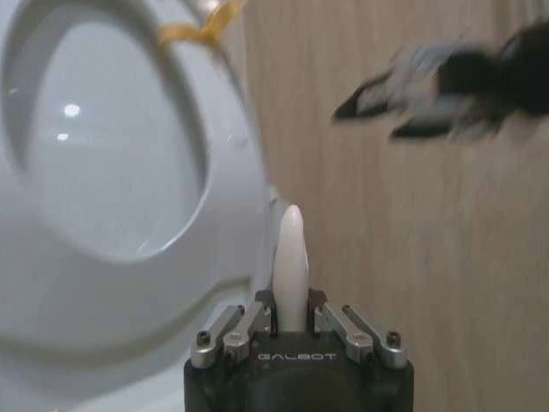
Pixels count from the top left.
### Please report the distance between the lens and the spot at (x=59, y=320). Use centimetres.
25.6 cm

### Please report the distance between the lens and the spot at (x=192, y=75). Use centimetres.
40.2 cm

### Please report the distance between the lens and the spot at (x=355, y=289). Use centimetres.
60.5 cm

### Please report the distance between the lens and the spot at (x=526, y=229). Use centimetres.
40.5 cm

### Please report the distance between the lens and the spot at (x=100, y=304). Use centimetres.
27.7 cm

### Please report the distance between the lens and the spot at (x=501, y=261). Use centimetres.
42.4 cm

